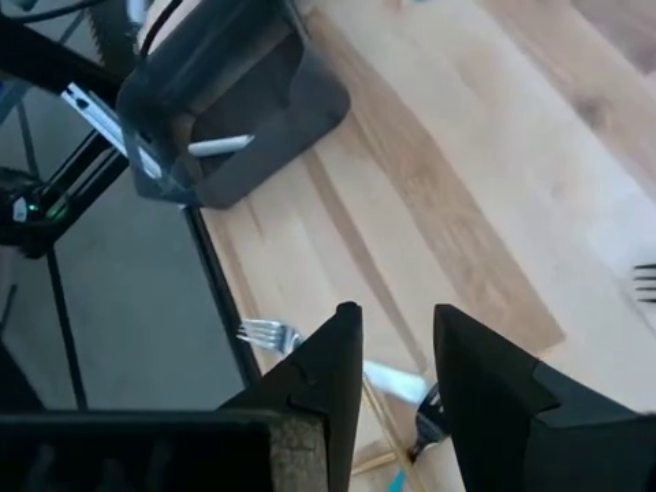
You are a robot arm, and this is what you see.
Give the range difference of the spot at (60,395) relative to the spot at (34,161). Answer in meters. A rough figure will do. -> About -0.5 metres
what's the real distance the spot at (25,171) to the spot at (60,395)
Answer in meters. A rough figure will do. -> About 1.3 metres
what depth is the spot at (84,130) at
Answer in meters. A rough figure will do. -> About 2.2 metres
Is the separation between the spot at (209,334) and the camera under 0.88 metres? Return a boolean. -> False
